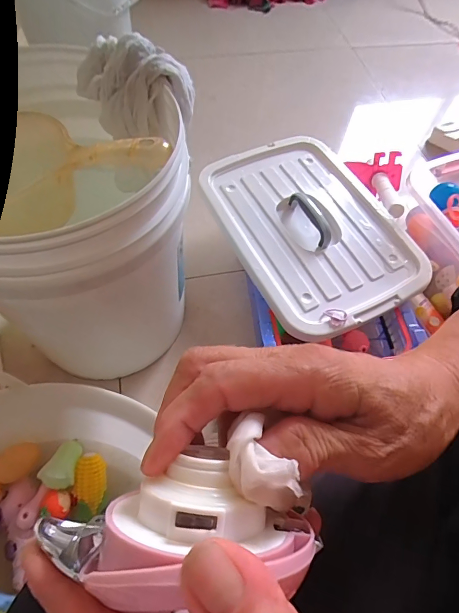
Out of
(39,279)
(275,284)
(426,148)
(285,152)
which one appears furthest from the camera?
(426,148)

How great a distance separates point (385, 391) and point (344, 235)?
0.546 meters

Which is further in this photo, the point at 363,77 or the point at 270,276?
the point at 363,77

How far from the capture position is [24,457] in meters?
0.497

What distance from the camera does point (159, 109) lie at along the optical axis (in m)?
0.444

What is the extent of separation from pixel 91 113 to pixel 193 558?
0.528m

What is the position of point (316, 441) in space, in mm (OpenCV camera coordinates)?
(34, 53, 147)

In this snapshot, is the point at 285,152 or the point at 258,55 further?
the point at 258,55

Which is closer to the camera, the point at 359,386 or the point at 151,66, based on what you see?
the point at 359,386

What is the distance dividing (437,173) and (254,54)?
648 millimetres

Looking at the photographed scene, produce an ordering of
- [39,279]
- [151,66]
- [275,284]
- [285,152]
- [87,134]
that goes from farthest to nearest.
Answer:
[285,152]
[275,284]
[87,134]
[151,66]
[39,279]

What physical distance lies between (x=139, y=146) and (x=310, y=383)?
12.22 inches

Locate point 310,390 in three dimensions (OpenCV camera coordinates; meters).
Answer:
(0.032, 0.034, 0.151)

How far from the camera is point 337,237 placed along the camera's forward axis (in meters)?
0.652

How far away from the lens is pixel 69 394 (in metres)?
0.469

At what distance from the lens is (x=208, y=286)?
0.722 metres

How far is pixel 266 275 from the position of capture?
61.2 centimetres

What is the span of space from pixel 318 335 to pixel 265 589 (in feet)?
1.577

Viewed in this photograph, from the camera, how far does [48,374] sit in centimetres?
68.5

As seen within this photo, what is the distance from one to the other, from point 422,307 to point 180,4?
1.157 m

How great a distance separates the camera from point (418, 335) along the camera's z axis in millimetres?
589

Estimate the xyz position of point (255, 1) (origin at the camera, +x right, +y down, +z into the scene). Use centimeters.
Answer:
(8.2, -94.6, 116.9)

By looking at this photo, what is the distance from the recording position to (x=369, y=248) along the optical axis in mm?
651
